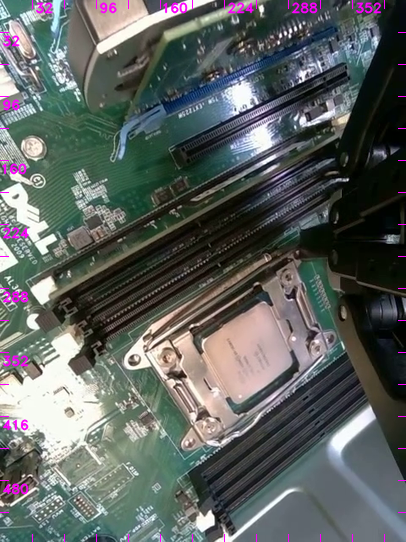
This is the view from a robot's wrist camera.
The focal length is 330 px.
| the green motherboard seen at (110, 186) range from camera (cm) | 13.3 |
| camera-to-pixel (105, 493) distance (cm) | 15.8 |
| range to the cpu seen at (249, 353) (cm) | 16.2 |
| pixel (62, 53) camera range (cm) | 11.8 |
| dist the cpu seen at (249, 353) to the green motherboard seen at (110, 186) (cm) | 9.9 |
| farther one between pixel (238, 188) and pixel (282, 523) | pixel (282, 523) |
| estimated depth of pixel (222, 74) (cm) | 12.3 |
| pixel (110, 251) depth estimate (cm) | 13.2 |
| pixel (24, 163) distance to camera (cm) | 12.1 |
